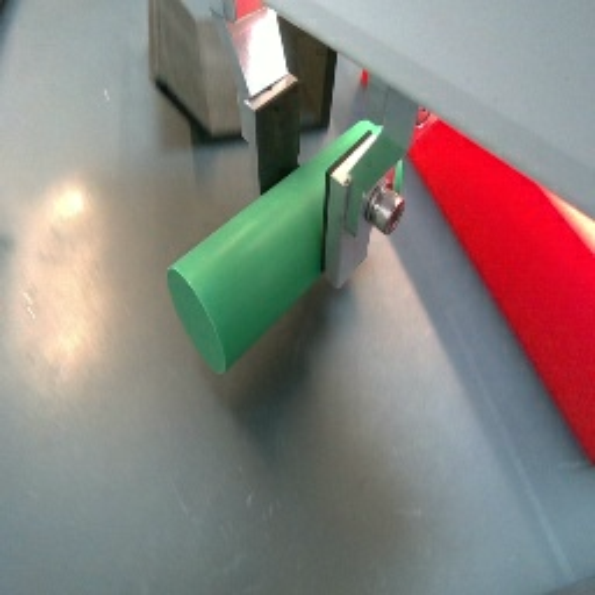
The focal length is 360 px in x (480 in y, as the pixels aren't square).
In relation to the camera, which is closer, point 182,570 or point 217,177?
point 182,570

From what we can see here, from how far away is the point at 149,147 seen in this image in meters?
0.222

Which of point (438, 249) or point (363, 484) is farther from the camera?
point (438, 249)

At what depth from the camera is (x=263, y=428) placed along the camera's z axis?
0.471 feet

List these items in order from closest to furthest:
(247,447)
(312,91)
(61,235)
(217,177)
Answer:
1. (247,447)
2. (61,235)
3. (217,177)
4. (312,91)

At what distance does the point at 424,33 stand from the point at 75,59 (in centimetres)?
28.9

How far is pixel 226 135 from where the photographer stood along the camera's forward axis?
22.4cm

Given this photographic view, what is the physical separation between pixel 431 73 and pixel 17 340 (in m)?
0.176

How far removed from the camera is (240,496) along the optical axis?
13.1 cm

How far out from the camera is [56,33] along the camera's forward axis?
28.0 cm

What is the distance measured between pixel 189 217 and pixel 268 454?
107mm

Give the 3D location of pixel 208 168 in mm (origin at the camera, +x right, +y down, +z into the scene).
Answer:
(-49, -57, 215)

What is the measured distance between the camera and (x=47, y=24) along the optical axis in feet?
0.940

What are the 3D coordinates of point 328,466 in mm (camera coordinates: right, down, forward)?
(15, 48, 138)

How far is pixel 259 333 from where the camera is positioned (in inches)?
5.43

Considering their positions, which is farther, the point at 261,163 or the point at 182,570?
the point at 261,163

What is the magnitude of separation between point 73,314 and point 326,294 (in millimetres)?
117

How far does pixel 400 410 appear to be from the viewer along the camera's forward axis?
151 millimetres

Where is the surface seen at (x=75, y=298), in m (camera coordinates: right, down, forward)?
(-0.100, 0.000, 0.167)

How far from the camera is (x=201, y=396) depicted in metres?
0.148

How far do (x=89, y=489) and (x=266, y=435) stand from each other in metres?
0.065

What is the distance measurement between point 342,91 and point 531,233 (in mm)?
157

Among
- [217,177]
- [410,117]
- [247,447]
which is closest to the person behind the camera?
[410,117]
